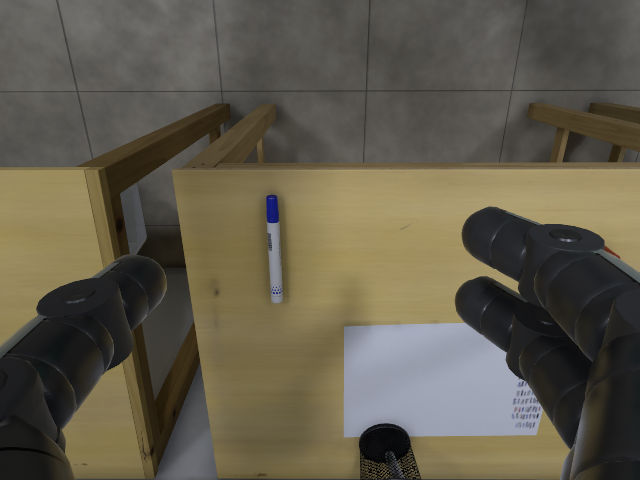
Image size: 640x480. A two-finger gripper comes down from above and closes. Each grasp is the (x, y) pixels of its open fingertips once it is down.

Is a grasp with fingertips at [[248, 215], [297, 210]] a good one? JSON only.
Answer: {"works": false, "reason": "off_balance"}

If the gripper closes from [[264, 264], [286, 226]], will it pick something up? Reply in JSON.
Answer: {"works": false, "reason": "slips"}

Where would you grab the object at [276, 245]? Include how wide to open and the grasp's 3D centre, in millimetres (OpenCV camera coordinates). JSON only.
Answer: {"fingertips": [[260, 249], [290, 248]], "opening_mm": 36, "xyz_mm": [-55, 11, 513]}

